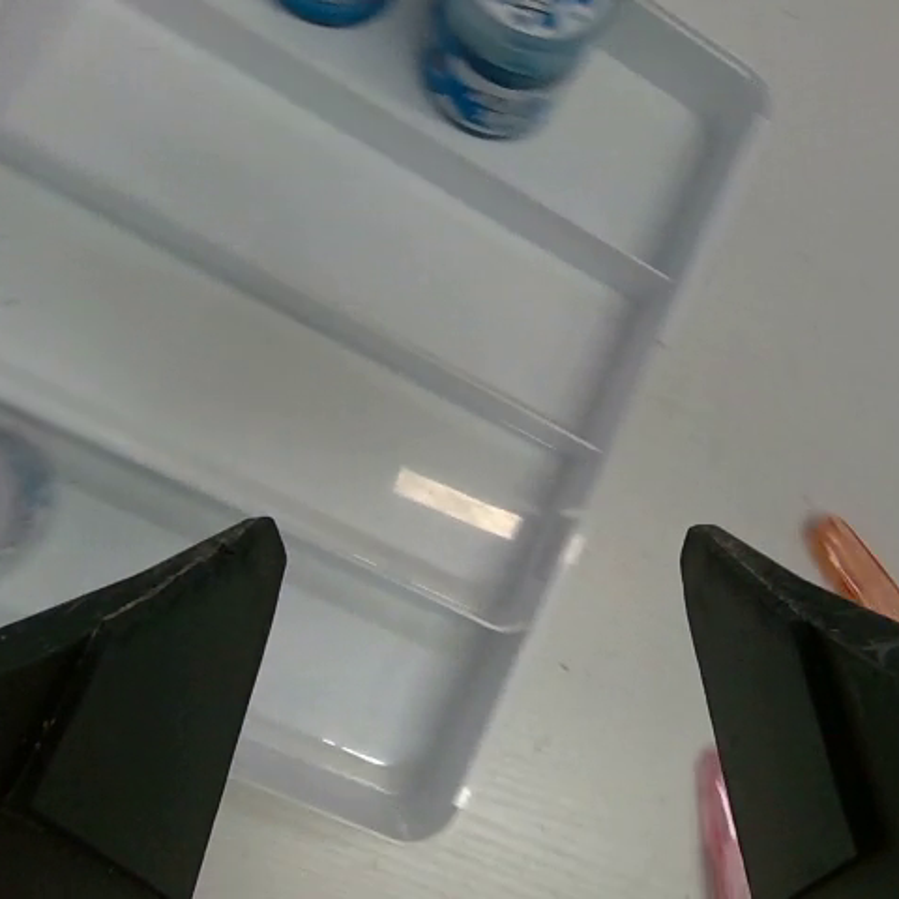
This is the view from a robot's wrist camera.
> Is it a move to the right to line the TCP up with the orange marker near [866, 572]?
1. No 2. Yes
2
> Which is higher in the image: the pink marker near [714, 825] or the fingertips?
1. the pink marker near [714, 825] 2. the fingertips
2
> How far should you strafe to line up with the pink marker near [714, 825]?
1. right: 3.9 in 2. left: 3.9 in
1
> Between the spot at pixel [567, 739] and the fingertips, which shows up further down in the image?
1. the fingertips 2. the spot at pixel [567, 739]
2
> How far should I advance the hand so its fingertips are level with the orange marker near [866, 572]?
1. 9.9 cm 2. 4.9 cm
1
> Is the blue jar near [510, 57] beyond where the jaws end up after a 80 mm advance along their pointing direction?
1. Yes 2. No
1
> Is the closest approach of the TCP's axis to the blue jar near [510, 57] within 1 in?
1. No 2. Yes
2
